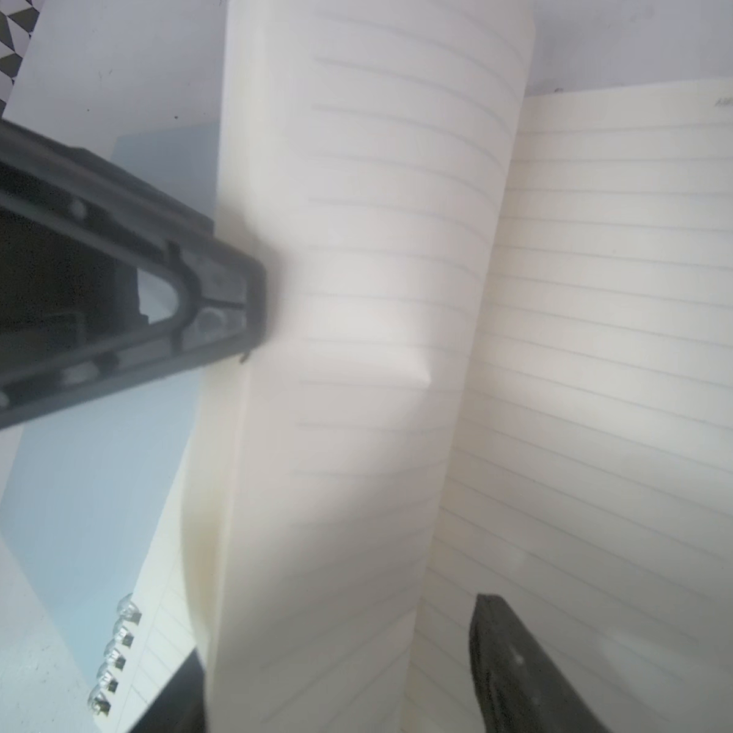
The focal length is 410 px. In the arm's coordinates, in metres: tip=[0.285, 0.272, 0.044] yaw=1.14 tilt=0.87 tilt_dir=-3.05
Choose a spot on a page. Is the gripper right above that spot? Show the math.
Page: pixel (693, 273)
Going straight down, the gripper lands at: (389, 584)
Error right in the image: about 0.079 m
Error up in the image: about 0.072 m
Image right, in the arm's axes = (cos(yaw), sin(yaw)) = (cos(1.14), sin(1.14)) = (0.418, 0.909)
Image up, in the arm's axes = (-sin(yaw), cos(yaw)) = (-0.909, 0.418)
Move = error right * image right + error up * image up = 0.079 * (0.418, 0.909) + 0.072 * (-0.909, 0.418) = (-0.032, 0.102) m
Goal = tip + move = (0.285, 0.272) + (-0.032, 0.102) = (0.253, 0.374) m
Length of the move = sqrt((-0.032)^2 + 0.102^2) = 0.107 m
Lined up (within 0.02 m)? 0.107 >= 0.02, so no
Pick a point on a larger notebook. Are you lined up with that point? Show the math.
Larger notebook: pixel (542, 403)
Going straight down, the gripper lands at: (389, 584)
Error right in the image: about 0.045 m
Error up in the image: about 0.046 m
Image right, in the arm's axes = (cos(yaw), sin(yaw)) = (cos(1.14), sin(1.14)) = (0.418, 0.909)
Image up, in the arm's axes = (-sin(yaw), cos(yaw)) = (-0.909, 0.418)
Move = error right * image right + error up * image up = 0.045 * (0.418, 0.909) + 0.046 * (-0.909, 0.418) = (-0.023, 0.060) m
Goal = tip + move = (0.285, 0.272) + (-0.023, 0.060) = (0.262, 0.332) m
Length of the move = sqrt((-0.023)^2 + 0.060^2) = 0.064 m
Lined up (within 0.02 m)? 0.064 >= 0.02, so no
